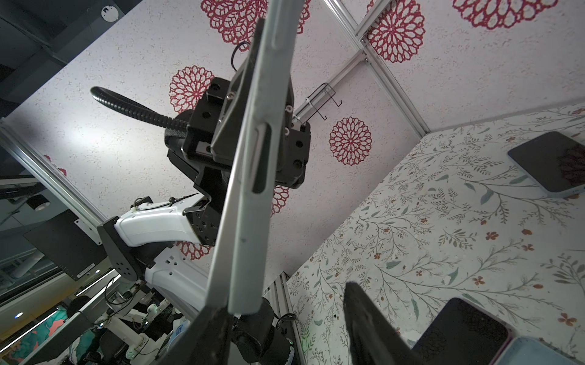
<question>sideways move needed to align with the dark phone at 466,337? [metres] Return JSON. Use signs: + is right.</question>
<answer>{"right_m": 0.218}</answer>
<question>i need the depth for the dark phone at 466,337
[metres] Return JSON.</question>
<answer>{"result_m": 0.252}</answer>
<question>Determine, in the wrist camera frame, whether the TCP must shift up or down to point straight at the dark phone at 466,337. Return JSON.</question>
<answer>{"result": "down"}</answer>
